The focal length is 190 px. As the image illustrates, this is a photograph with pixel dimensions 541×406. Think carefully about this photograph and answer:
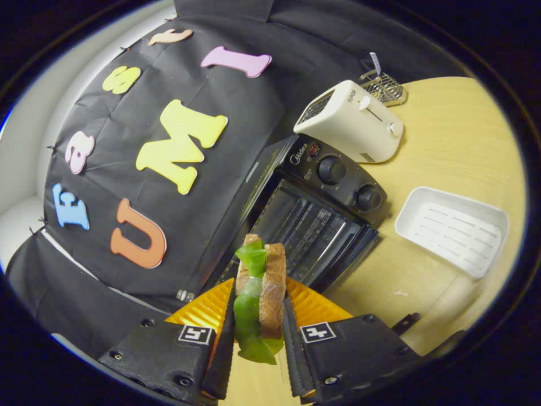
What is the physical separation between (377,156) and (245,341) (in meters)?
0.361

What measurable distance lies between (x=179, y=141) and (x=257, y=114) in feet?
1.005

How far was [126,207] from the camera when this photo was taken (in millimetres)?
594

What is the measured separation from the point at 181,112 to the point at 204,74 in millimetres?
216

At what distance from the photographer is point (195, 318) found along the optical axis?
0.231 ft

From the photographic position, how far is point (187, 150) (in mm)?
588

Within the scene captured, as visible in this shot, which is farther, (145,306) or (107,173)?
(145,306)

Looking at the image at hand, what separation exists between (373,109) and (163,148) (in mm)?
682

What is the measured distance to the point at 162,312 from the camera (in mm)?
696

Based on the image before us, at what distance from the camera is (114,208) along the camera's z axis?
1.916ft

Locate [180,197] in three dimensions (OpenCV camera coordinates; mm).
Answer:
(-336, -27, 617)

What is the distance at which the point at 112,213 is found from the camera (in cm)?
58.7

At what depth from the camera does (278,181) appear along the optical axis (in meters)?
0.201

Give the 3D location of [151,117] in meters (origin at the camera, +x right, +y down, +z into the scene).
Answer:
(-0.472, -0.408, 0.539)

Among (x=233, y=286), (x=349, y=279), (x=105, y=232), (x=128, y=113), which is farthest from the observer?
(x=105, y=232)

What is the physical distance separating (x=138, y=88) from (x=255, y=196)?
870 millimetres

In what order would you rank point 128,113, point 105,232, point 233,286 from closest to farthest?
point 233,286, point 128,113, point 105,232

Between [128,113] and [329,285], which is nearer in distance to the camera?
[329,285]

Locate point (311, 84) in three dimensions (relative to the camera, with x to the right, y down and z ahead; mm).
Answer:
(178, -521, 551)

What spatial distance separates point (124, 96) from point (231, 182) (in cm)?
74.3

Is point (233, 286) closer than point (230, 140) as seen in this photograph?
Yes

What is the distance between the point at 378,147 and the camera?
263 millimetres

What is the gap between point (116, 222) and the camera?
596 millimetres
